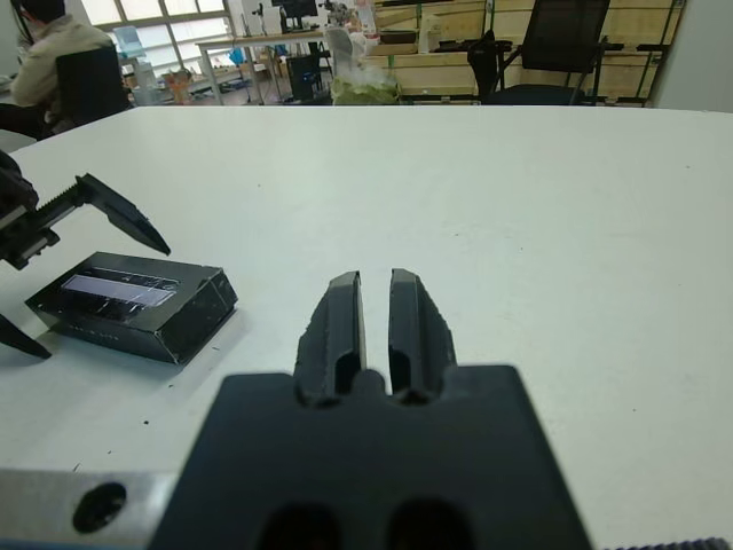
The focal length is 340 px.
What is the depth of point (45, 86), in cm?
173.1
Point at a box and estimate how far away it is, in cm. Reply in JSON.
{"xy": [141, 306], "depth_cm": 18.7}
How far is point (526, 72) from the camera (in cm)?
217.3
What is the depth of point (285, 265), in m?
0.25
